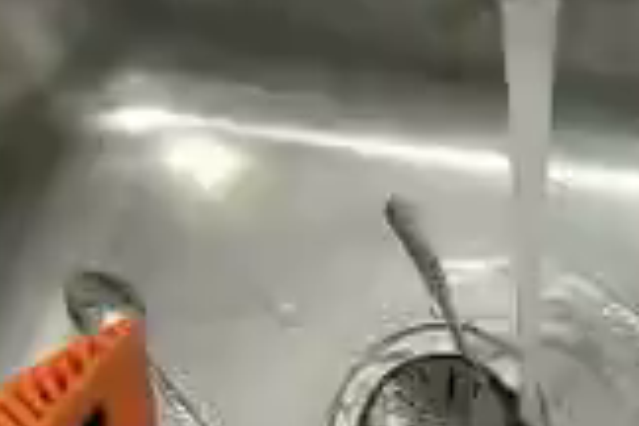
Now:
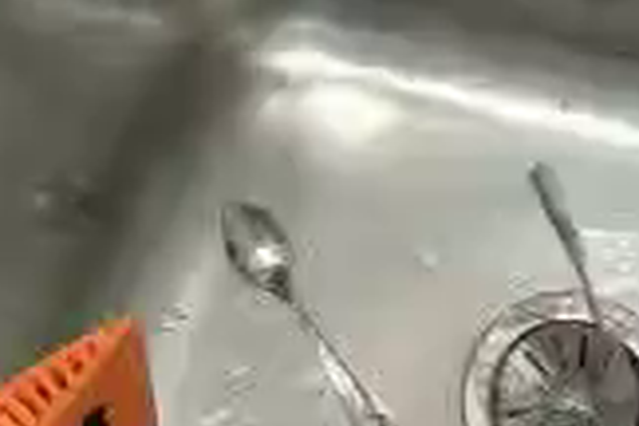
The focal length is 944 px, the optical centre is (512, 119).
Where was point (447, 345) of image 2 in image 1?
[311, 393]
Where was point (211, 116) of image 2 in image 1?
[40, 183]
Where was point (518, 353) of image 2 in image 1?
[386, 393]
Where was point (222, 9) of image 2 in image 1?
[42, 70]
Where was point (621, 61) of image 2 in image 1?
[462, 87]
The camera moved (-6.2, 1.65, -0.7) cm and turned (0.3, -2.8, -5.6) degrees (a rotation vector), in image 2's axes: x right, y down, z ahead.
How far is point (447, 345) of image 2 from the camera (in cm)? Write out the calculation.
In image 1: (311, 393)
Lens distortion: small
With the camera's turn undone = (311, 393) rotated by (-0.3, 2.8, 5.6) degrees = (333, 377)
Parallax in x = 333 − 447 = -114 px
Pixels from centre = 333 − 512 = -179 px
Depth = (focal length × move right − pixels from centre × move ahead) / parallax = (944 × (-6.2) − (-179) × (-0.7)) / (-114) = (-5852.8 − 125.3) / (-114) = -5978.1 / (-114) = 52.4 cm
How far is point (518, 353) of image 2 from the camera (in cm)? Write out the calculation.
In image 1: (386, 393)
Lens distortion: small
With the camera's turn undone = (386, 393) rotated by (-0.3, 2.8, 5.6) degrees = (406, 385)
Parallax in x = 406 − 518 = -112 px
Pixels from centre = 406 − 512 = -106 px
Depth = (focal length × move right − pixels from centre × move ahead) / parallax = (944 × (-6.2) − (-106) × (-0.7)) / (-112) = (-5852.8 − 74.2) / (-112) = -5927 / (-112) = 52.9 cm
